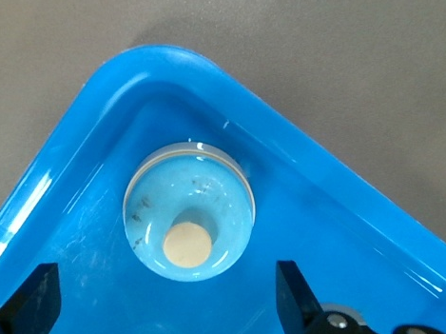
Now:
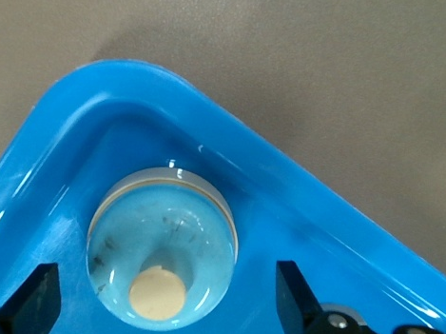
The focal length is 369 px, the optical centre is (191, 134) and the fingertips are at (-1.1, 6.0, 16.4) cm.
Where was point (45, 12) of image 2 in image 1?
[89, 5]
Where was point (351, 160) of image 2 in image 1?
[357, 138]
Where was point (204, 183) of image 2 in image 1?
[227, 155]
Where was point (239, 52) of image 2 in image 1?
[257, 41]
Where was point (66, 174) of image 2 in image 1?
[105, 147]
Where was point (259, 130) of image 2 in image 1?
[277, 109]
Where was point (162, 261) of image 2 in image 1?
[191, 217]
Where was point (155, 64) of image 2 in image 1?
[187, 48]
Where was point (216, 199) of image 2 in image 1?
[236, 169]
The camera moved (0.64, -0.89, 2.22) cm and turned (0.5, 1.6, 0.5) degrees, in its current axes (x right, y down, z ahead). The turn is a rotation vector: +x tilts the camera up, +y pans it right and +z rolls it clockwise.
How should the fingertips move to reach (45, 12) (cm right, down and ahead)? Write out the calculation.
Same point in image 1: (89, 5)
Lens distortion: small
Without the rotation = (89, 5) rotated by (-0.5, -1.6, -0.5) degrees = (77, 9)
Parallax in x = 77 - 45 = 32 px
Pixels from centre = 77 - 191 = -114 px
Depth = (focal length · move right - pixels from centre · move ahead) / parallax = (369 · 0.64 - (-114) · 2.22) / 32 = (236.16 - (-253.08)) / 32 = 489.24 / 32 = 15.3 cm
Right of the camera = (x - centre x) · depth / focal length = (45 - 191) · 15.3 / 369 = -6.1 cm
Down from the camera = (y - centre y) · depth / focal length = (12 - 134) · 15.3 / 369 = -5.1 cm
From the fingertips = (right, down, depth) - fingertips = (-6.1, -5.1, 15.3) - (-1.1, 6.0, 16.4) = (-5.0, -11.1, -1.1) cm
Would closing now pinch that exact spot? no
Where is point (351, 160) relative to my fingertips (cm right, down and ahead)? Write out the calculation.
Same point in image 1: (357, 138)
Lens distortion: small
Without the rotation = (357, 138) rotated by (-0.5, -1.6, -0.5) degrees = (345, 140)
Parallax in y = 140 - 160 = -20 px
Pixels from centre = 140 - 134 = 6 px
Depth = (focal length · move down - pixels from centre · move ahead) / parallax = (369 · (-0.89) - 6 · 2.22) / (-20) = (-328.41 - 13.32) / (-20) = -341.73 / (-20) = 17.1 cm
Right of the camera = (x - centre x) · depth / focal length = (351 - 191) · 17.1 / 369 = 7.4 cm
Down from the camera = (y - centre y) · depth / focal length = (160 - 134) · 17.1 / 369 = 1.2 cm
From the fingertips = (right, down, depth) - fingertips = (7.4, 1.2, 17.1) - (-1.1, 6.0, 16.4) = (8.5, -4.8, 0.7) cm
Would closing now pinch that exact spot? no
